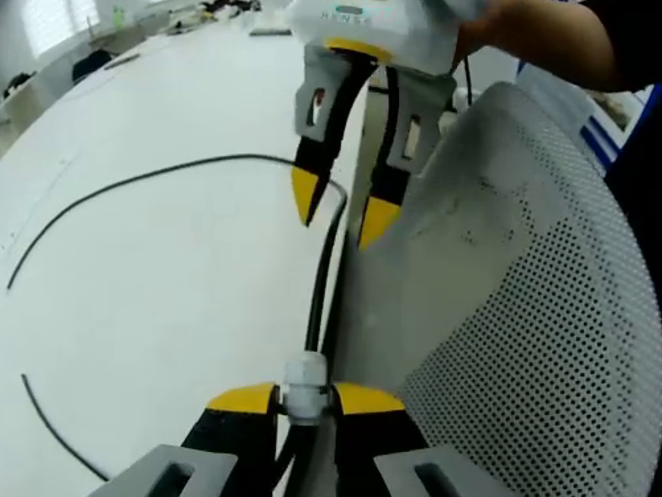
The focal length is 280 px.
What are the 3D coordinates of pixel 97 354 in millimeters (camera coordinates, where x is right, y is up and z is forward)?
(-245, -112, 203)

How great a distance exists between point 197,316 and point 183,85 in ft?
1.94

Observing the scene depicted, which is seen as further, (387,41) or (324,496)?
(324,496)

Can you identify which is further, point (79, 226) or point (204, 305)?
point (79, 226)

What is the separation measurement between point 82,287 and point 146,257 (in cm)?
10.1

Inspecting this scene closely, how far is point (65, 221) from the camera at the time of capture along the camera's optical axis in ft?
0.94

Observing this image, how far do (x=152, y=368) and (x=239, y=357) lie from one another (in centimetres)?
9.1

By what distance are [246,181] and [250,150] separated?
7.2cm

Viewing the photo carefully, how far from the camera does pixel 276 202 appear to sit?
335 millimetres

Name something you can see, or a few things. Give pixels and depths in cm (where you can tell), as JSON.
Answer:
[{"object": "white cable gland", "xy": [304, 374]}, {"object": "black cable", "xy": [324, 268]}, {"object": "desk", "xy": [140, 268], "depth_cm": 26.5}]

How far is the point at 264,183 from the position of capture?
352 millimetres

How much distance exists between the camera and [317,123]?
152 mm

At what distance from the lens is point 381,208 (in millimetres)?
168

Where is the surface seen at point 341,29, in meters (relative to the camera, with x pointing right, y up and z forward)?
(0.005, 0.070, 0.070)

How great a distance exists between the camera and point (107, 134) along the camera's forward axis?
412 millimetres

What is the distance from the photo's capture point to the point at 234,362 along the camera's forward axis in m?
0.23

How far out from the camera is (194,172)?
0.35 m

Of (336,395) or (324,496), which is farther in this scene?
(324,496)
